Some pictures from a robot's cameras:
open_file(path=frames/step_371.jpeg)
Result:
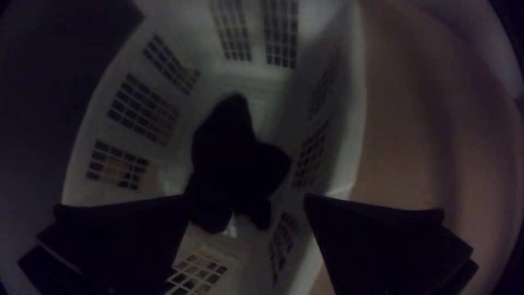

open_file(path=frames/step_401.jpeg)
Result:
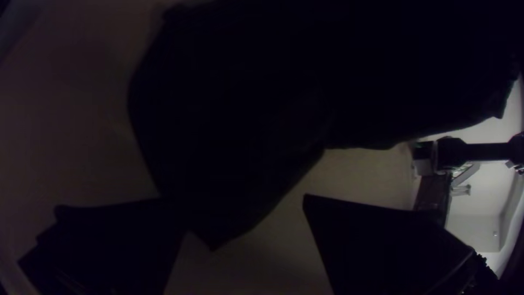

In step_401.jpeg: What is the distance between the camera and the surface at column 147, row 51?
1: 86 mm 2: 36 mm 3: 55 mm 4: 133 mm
4
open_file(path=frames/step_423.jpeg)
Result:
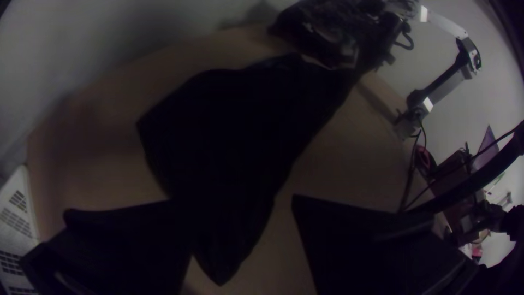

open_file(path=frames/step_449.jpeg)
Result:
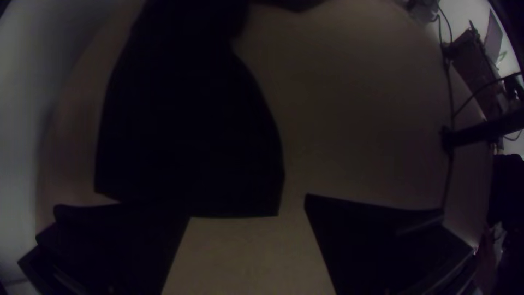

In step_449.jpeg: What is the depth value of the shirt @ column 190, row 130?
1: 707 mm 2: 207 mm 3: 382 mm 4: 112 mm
2
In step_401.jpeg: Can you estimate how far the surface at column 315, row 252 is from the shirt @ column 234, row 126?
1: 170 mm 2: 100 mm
1
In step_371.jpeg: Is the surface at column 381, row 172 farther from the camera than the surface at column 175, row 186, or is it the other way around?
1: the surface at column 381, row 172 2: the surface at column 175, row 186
2
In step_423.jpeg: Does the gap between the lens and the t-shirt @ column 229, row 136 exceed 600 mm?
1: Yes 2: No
2
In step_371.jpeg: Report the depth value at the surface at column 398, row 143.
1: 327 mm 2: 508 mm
1
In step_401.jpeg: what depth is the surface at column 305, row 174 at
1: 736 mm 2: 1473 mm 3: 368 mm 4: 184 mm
4
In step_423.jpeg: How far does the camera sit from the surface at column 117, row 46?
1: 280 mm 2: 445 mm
2
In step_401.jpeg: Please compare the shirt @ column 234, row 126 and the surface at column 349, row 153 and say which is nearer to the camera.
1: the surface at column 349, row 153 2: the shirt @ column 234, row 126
2
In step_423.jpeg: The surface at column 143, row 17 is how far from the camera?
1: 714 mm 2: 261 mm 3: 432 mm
3
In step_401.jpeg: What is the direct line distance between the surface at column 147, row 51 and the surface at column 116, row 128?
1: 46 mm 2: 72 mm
2
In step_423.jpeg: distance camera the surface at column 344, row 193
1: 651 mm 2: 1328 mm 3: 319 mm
3
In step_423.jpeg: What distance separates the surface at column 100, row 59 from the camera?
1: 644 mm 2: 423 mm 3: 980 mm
2
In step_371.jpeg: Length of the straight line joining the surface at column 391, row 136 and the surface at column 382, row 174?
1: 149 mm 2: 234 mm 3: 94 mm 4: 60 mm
3
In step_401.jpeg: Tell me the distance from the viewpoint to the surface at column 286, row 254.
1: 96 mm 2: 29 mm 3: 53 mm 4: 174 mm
4
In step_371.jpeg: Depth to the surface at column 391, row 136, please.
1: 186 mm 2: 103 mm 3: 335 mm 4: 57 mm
3
